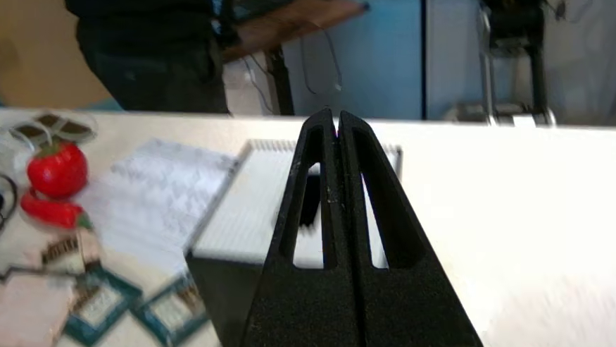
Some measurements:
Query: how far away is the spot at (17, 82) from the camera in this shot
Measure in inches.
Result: From the lens, the spot at (17, 82) is about 82 in away.
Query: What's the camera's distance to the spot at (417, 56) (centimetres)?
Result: The estimated depth of the spot at (417, 56) from the camera is 181 cm.
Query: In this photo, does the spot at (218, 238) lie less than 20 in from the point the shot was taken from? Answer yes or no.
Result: Yes
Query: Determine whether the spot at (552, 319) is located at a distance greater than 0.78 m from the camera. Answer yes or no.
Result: No
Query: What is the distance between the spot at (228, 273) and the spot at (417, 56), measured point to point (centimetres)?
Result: The distance of the spot at (228, 273) from the spot at (417, 56) is about 169 cm.
